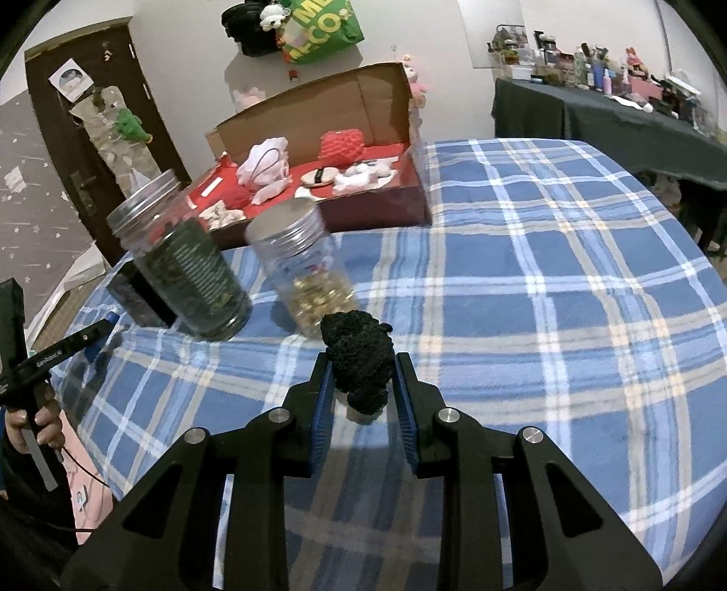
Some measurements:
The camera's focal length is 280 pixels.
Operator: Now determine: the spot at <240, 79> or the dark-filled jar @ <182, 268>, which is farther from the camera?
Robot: the spot at <240, 79>
